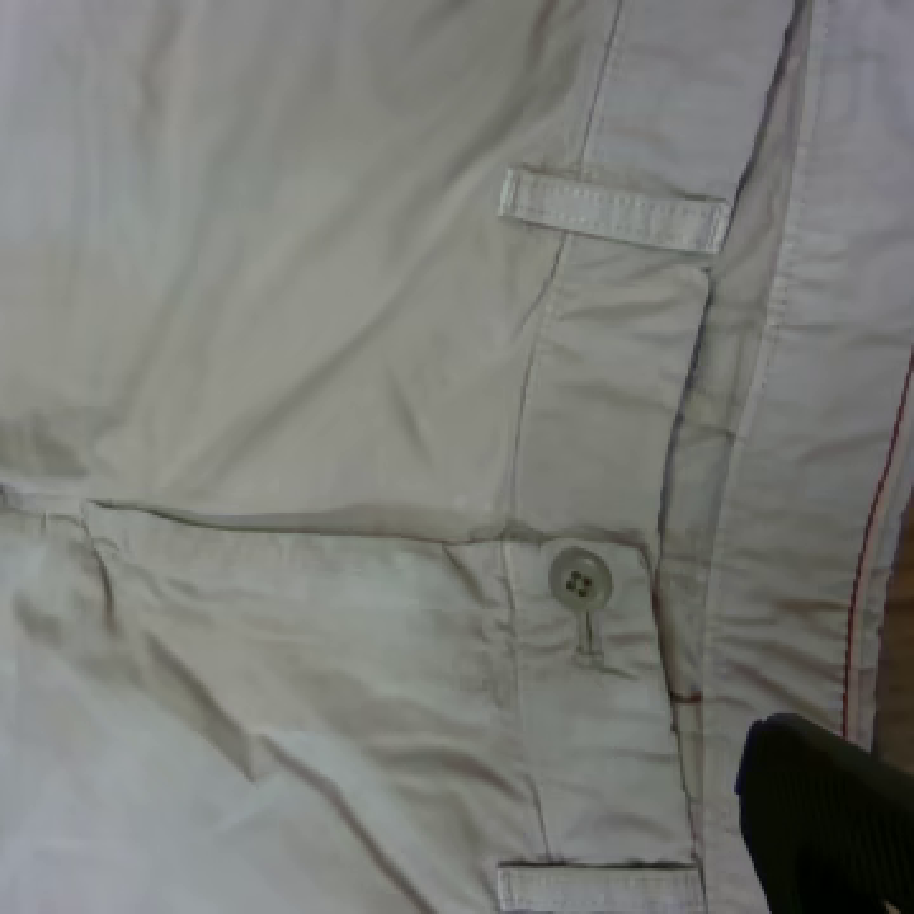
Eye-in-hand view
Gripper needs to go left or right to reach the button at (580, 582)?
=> Right
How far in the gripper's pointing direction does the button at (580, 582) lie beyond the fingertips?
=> 4.9in
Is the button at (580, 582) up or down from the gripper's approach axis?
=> Down
